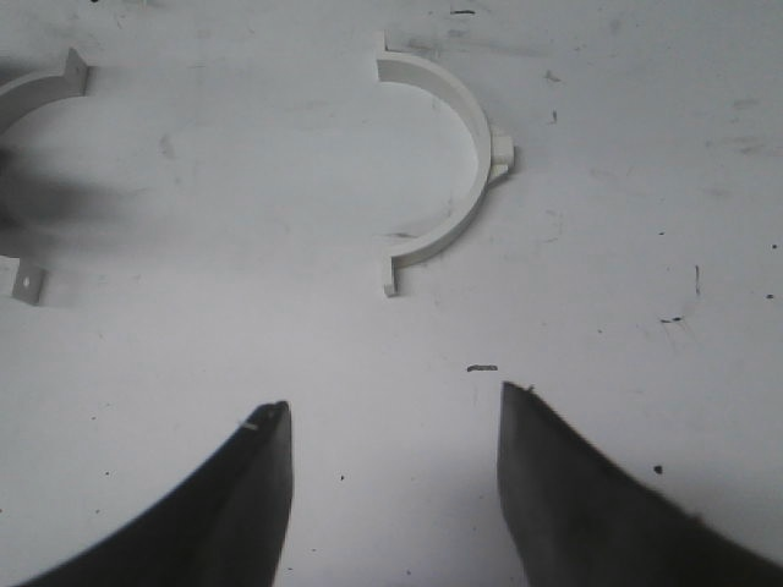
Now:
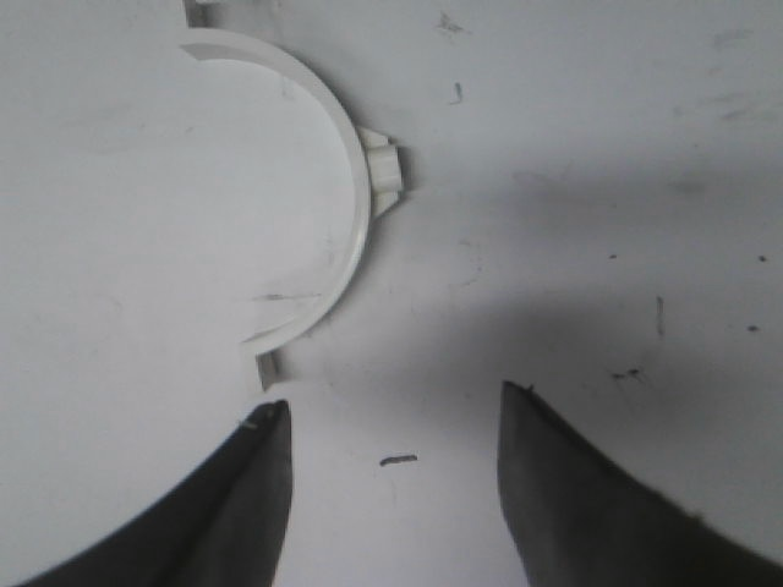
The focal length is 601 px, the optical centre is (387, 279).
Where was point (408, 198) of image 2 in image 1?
[510, 179]
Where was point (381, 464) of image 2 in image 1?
[467, 370]
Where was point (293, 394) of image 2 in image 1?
[404, 306]
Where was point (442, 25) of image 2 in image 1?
[547, 76]
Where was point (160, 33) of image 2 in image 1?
[357, 63]
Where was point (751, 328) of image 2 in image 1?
[769, 296]
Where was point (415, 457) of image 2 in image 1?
[496, 368]
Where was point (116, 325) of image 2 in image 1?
[284, 241]
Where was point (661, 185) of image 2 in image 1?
[697, 189]
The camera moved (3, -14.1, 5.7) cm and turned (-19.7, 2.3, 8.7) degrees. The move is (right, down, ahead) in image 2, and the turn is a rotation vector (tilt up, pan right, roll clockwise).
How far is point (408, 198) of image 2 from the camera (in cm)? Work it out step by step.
In image 1: (510, 179)
Lens distortion: small
With the camera's turn undone = (510, 179) rotated by (19.7, -2.3, -8.7) degrees = (464, -73)
Parallax in y = -73 - 198 = -271 px
Pixels from centre = -73 - 279 = -352 px
Depth = (focal length · move down - pixels from centre · move ahead) / parallax = (601 · (-14.1) - (-352) · 5.7) / (-271) = (-8474.1 - (-2006.4)) / (-271) = -6467.7 / (-271) = 23.9 cm
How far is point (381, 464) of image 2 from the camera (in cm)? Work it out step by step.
In image 1: (467, 370)
Lens distortion: small
With the camera's turn undone = (467, 370) rotated by (19.7, -2.3, -8.7) degrees = (440, 151)
Parallax in y = 151 - 464 = -313 px
Pixels from centre = 151 - 279 = -128 px
Depth = (focal length · move down - pixels from centre · move ahead) / parallax = (601 · (-14.1) - (-128) · 5.7) / (-313) = (-8474.1 - (-729.6)) / (-313) = -7744.5 / (-313) = 24.7 cm
